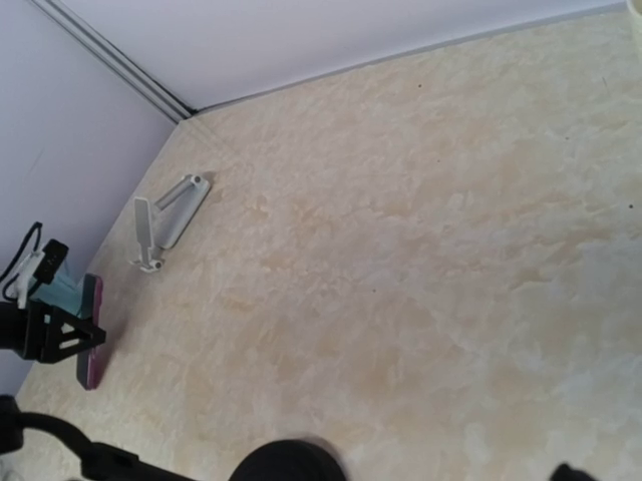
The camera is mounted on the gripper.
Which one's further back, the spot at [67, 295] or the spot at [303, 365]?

spot at [67, 295]

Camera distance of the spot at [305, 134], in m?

0.607

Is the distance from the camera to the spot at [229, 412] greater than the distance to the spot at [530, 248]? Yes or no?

Yes

